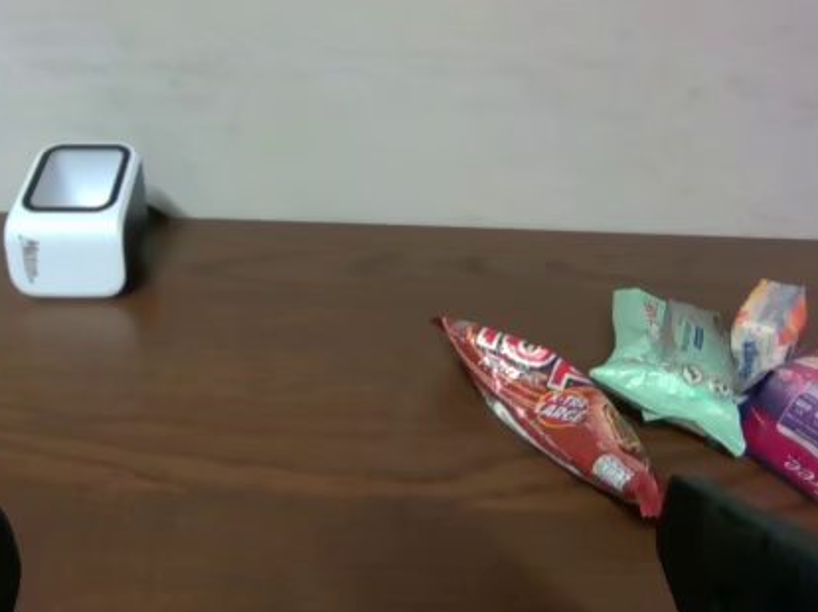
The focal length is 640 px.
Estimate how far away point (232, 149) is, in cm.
58.5
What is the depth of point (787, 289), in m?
0.39
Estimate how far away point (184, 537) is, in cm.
29.8
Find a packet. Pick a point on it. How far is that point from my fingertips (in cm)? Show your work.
Where the fingertips would meet: pixel (316, 550), depth ≈ 9.5 cm
Packet: pixel (542, 395), depth ≈ 35.1 cm
Ahead = object depth - fingertip depth = 35.1 - 9.5 = 25.6 cm
Right of the fingertips ≈ 12.3 cm
Down from the fingertips ≈ 0.9 cm
Straight-line distance = √(ahead² + right² + down²) = √(25.6² + 12.3² + 0.9²) = 28.4 cm
